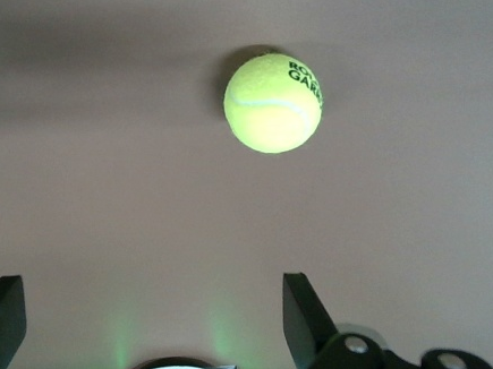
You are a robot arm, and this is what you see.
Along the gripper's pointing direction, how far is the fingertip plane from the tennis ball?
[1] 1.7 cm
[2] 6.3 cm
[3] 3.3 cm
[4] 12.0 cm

4

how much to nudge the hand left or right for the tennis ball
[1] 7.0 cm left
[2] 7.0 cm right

2

